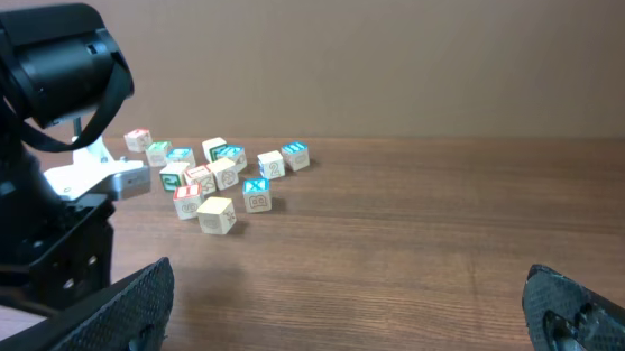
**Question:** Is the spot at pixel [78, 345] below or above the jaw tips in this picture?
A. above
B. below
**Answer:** B

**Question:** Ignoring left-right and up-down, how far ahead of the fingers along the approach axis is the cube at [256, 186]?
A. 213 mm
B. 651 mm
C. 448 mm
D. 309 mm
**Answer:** D

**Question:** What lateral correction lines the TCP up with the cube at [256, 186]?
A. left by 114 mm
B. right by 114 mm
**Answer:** A

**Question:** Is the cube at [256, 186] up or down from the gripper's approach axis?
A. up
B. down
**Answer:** B

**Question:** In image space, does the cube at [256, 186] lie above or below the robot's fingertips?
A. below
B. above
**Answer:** B

